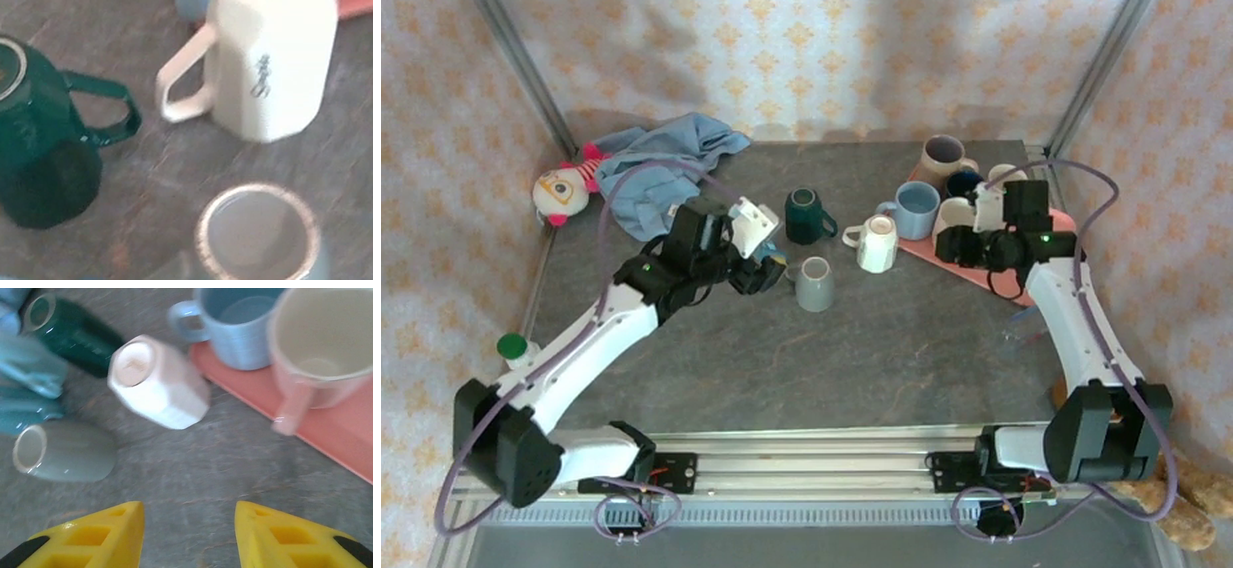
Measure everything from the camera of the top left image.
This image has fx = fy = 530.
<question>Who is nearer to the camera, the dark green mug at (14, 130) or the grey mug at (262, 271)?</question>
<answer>the grey mug</answer>
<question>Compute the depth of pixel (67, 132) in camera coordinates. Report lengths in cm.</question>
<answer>30.4 cm</answer>
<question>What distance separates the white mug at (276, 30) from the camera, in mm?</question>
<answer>300 mm</answer>
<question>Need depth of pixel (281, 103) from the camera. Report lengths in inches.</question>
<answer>13.6 in</answer>
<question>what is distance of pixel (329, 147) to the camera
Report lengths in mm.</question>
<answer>370 mm</answer>
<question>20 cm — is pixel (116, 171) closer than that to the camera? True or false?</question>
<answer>false</answer>
